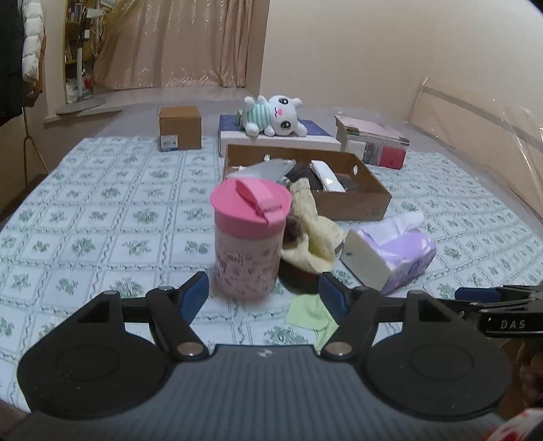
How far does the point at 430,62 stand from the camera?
4.577ft

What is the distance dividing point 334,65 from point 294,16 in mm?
415

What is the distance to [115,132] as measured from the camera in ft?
2.561

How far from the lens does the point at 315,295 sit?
33.3 centimetres

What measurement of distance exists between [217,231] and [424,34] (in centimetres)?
213.5

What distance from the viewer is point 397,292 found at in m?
0.340

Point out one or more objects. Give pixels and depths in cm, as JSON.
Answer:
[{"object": "pink lidded cup", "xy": [249, 237], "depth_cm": 26.3}, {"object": "purple tissue pack", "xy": [390, 254], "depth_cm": 31.4}, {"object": "small brown carton", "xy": [179, 127], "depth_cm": 65.7}]

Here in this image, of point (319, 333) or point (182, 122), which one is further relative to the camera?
point (182, 122)

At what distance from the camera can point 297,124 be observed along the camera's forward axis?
2.304 ft

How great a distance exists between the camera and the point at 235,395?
4.4cm

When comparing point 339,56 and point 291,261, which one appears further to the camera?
point 339,56

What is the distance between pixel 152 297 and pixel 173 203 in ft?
1.354

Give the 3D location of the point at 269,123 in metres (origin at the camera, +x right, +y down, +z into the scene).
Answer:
(0.013, -0.254, 0.675)

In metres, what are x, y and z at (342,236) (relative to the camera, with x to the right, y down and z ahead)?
(0.131, 0.036, 0.412)

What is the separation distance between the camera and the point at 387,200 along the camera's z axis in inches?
18.68

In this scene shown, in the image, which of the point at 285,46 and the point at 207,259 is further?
the point at 285,46

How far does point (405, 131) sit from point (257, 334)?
1.528 metres

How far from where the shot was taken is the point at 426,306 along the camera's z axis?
0.246 ft
